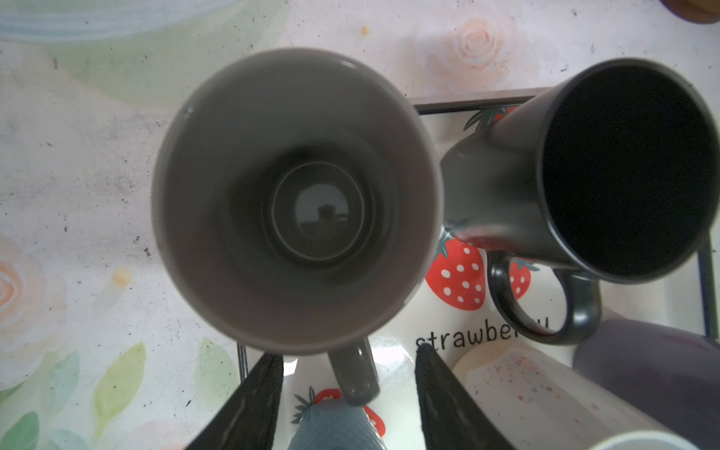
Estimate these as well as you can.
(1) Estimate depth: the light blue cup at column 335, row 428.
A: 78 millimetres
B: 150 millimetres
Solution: B: 150 millimetres
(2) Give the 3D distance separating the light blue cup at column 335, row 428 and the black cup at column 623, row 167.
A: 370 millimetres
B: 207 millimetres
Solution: B: 207 millimetres
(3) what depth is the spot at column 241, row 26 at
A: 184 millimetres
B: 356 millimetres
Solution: A: 184 millimetres
